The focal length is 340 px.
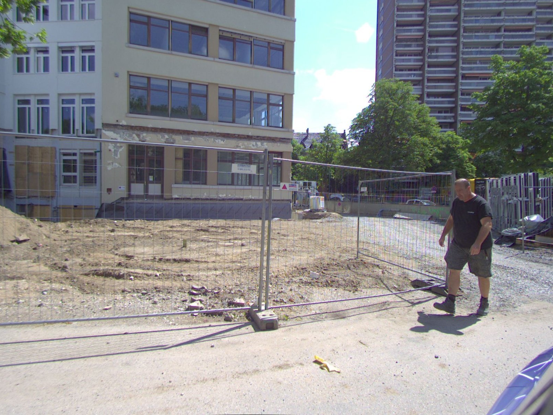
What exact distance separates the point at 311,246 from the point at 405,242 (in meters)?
3.84

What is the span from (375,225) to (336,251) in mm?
10039

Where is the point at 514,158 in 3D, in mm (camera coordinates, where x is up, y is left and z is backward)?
(3136, -15837, -24035)

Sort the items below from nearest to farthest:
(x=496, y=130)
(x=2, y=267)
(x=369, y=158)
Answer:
(x=2, y=267), (x=496, y=130), (x=369, y=158)

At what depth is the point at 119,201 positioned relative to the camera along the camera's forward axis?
20892 millimetres

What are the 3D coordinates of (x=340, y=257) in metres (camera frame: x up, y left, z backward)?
(-1.24, -1.63, -9.00)

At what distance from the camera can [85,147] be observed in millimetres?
25981

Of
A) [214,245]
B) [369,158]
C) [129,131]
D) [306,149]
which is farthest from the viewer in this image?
[306,149]

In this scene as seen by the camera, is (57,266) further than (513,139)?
No

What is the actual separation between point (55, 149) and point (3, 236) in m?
21.2

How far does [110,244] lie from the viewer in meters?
9.63

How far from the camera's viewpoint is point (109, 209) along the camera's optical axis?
20.5m

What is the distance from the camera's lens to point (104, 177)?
2044 centimetres

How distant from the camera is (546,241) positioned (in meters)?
11.2

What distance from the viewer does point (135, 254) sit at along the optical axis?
26.0ft

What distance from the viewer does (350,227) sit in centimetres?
1742

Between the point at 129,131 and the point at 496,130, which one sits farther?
the point at 496,130

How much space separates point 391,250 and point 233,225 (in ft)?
23.1

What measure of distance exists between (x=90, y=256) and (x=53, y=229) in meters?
6.10

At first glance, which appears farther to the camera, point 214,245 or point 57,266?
point 214,245

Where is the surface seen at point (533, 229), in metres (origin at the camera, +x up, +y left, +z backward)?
(-0.69, -8.45, -11.92)

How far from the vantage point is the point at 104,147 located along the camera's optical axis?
20.4 m

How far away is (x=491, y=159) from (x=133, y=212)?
53.0 metres
